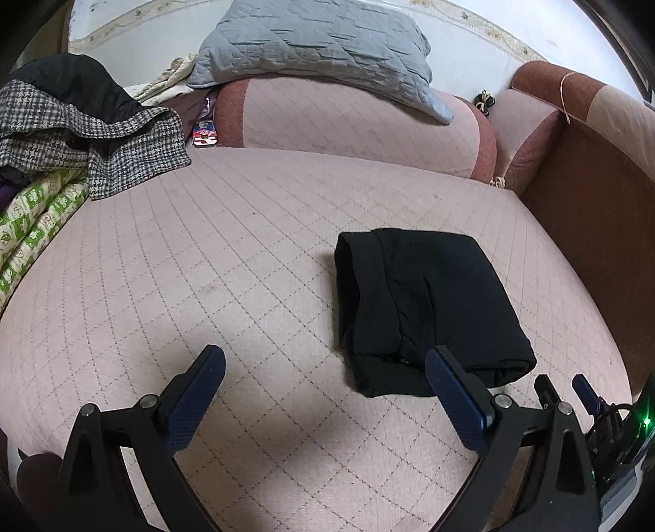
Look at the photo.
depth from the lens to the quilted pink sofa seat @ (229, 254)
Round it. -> I'd estimate 28 cm.
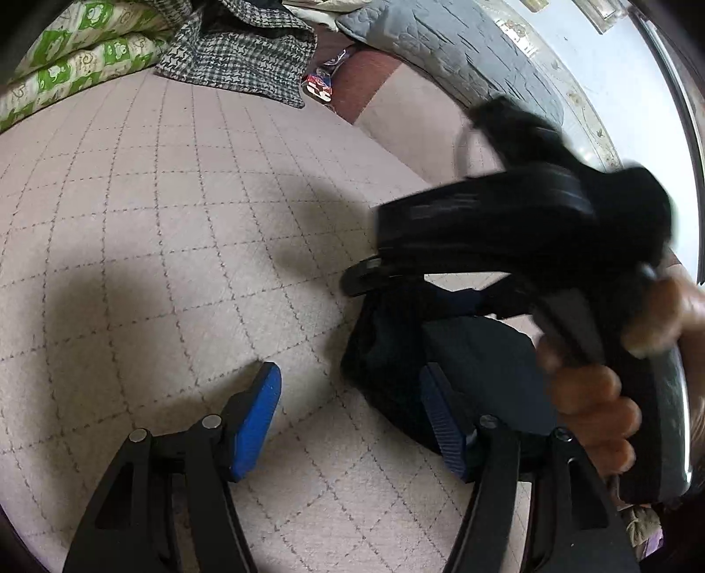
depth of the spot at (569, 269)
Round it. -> I'd estimate 7 cm.
